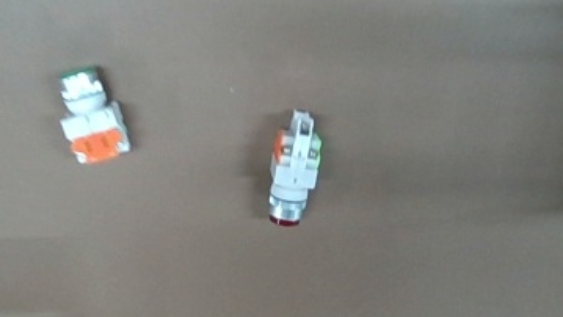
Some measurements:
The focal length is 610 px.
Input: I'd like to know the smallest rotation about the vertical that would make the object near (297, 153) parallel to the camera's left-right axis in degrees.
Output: 79°
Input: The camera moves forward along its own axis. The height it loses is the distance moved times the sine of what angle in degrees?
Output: 72°
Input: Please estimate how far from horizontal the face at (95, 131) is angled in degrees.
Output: 3°
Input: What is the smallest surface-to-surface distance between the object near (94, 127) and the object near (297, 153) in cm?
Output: 10 cm
